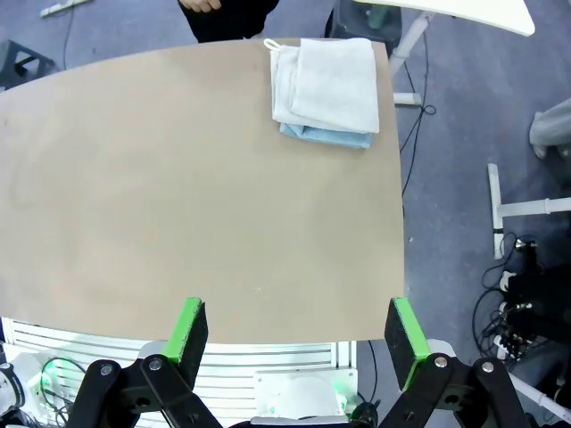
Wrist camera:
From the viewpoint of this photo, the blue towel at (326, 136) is 56.3 centimeters away.
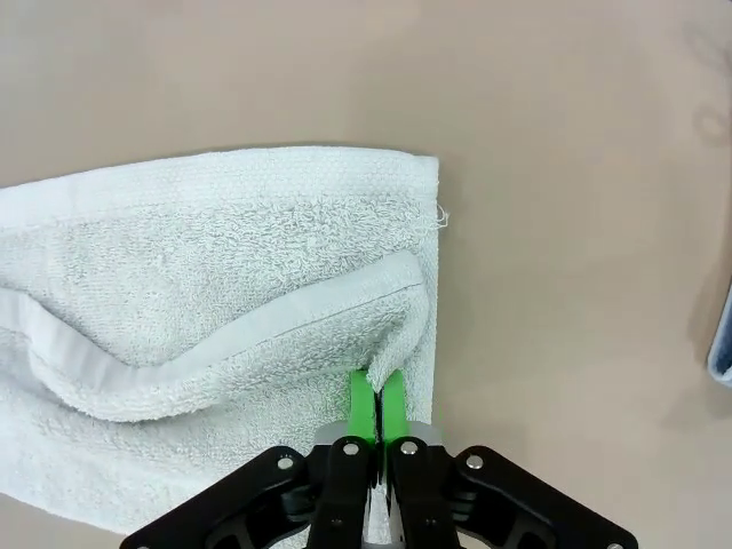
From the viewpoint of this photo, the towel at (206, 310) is 14.6 centimeters away.
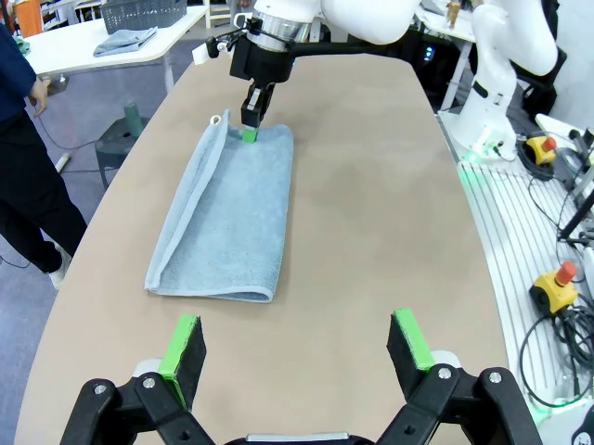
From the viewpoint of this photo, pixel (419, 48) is 201.6 centimeters away.
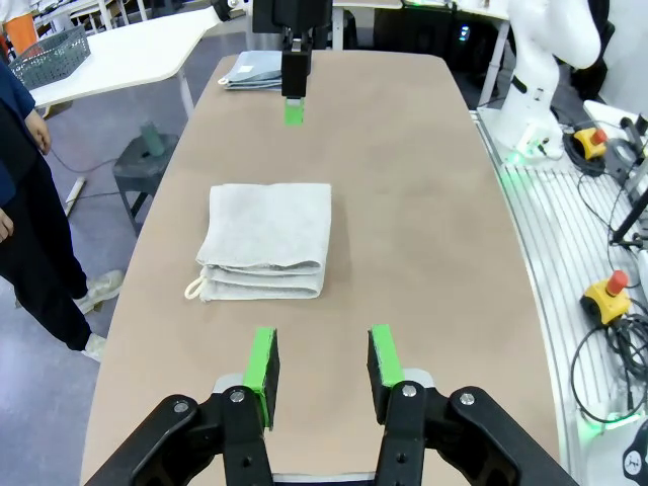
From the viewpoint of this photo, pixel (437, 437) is 9.8 centimeters away.
